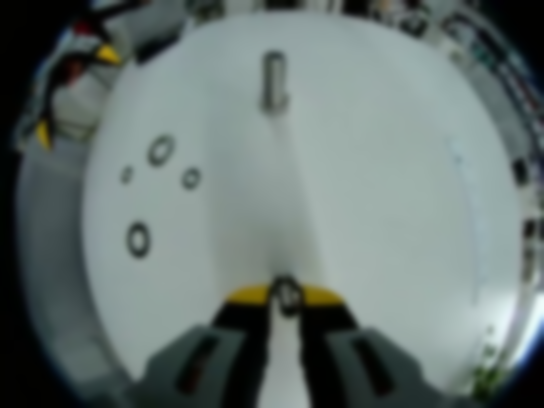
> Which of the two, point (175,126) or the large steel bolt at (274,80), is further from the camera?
Point (175,126), by depth.
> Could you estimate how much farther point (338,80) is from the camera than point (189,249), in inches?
1.5 inches.
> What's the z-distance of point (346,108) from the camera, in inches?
Around 6.7 inches.
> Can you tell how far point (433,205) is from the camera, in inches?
About 6.0 inches.
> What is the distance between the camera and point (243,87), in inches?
About 6.8 inches from the camera.
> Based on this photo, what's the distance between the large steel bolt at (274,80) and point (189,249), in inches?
Roughly 6.4 inches in a straight line.
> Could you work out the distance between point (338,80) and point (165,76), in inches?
10.1 inches
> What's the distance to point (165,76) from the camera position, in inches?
Roughly 7.2 inches.
